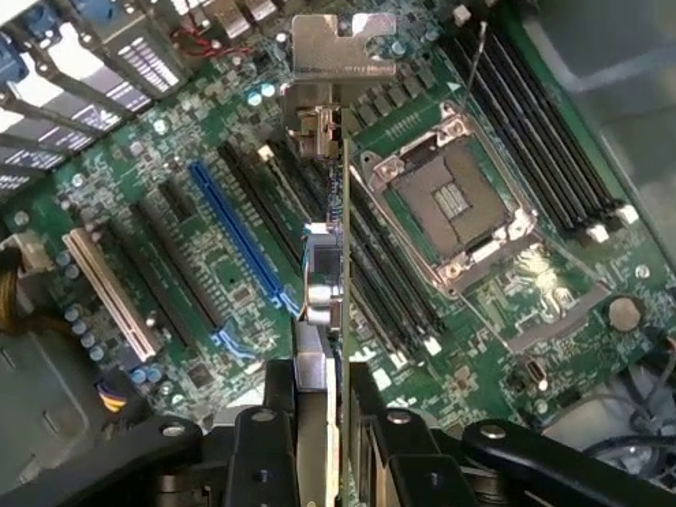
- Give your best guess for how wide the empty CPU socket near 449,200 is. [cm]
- 7.6 cm
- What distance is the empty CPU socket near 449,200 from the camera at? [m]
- 0.316 m
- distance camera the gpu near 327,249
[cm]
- 15.0 cm
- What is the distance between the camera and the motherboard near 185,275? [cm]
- 31.0 cm
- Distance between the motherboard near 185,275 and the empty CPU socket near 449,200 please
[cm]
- 16.1 cm
